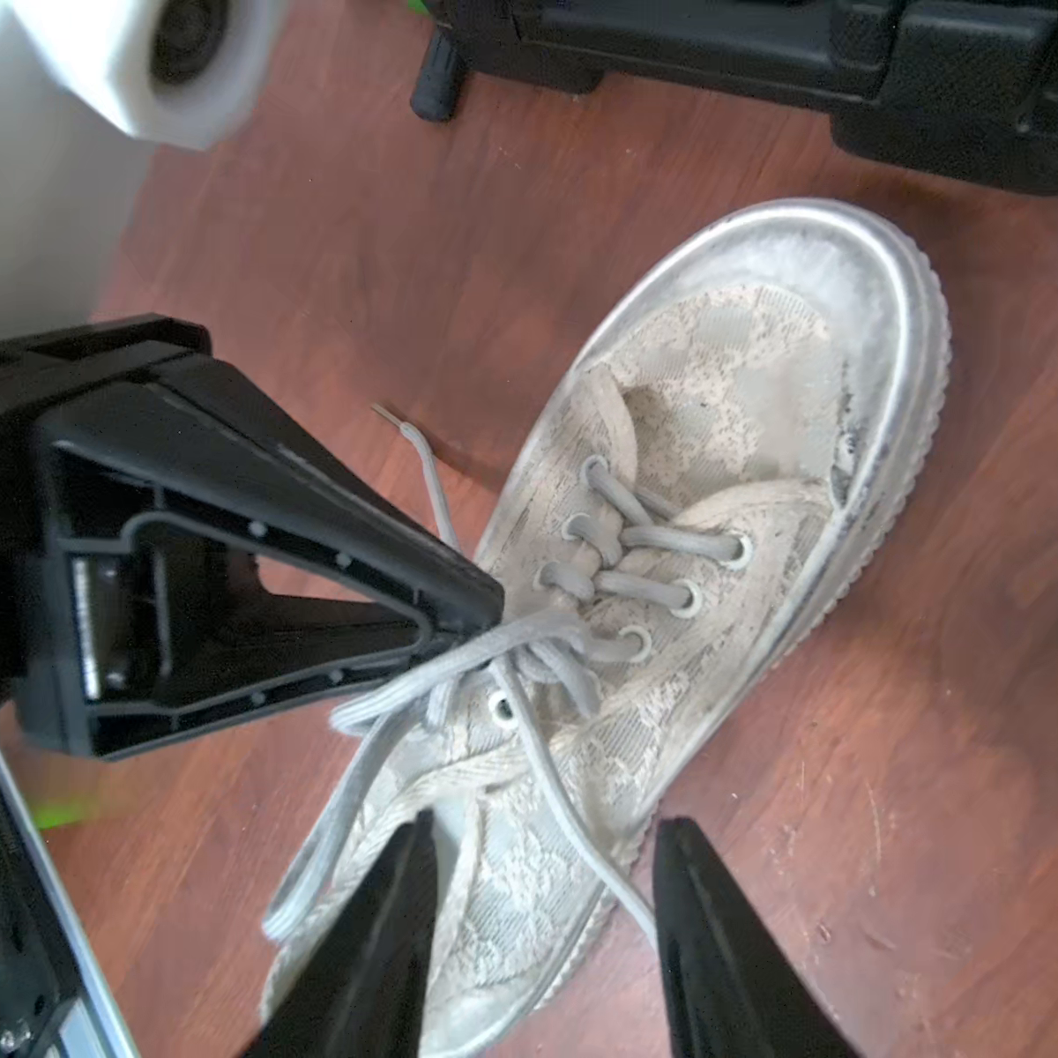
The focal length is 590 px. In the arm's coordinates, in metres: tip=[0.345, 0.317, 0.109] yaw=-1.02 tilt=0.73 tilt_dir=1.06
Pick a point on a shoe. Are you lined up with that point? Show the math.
Shoe: pixel (710, 482)
Going straight down, the gripper lands at: (632, 787)
Error right in the image ≈ 0.017 m
Error up in the image ≈ 0.068 m
Image right, in the arm's axes = (cos(yaw), sin(yaw)) = (cos(-1.02), sin(-1.02)) = (0.523, -0.852)
Image up, in the arm's axes = (-sin(yaw), cos(yaw)) = (0.852, 0.523)
Move = error right × image right + error up × image up = 0.017 × (0.523, -0.852) + 0.068 × (0.852, 0.523) = (0.067, 0.021) m
New position = tip + move = (0.345, 0.317) + (0.067, 0.021) = (0.412, 0.338) m
Length of the move = √(0.067² + 0.021²) = 0.070 m
Lined up (within 0.02 m)? 0.070 ≥ 0.02, so no
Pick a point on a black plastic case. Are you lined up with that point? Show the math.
Black plastic case: pixel (1003, 93)
Going straight down, the gripper lands at: (632, 787)
Error right in the image ≈ 0.084 m
Error up in the image ≈ 0.143 m
Image right, in the arm's axes = (cos(yaw), sin(yaw)) = (cos(-1.02), sin(-1.02)) = (0.523, -0.852)
Image up, in the arm's axes = (-sin(yaw), cos(yaw)) = (0.852, 0.523)
Move = error right × image right + error up × image up = 0.084 × (0.523, -0.852) + 0.143 × (0.852, 0.523) = (0.166, 0.003) m
New position = tip + move = (0.345, 0.317) + (0.166, 0.003) = (0.511, 0.320) m
Length of the move = √(0.166² + 0.003²) = 0.166 m
Lined up (within 0.02 m)? 0.166 ≥ 0.02, so no
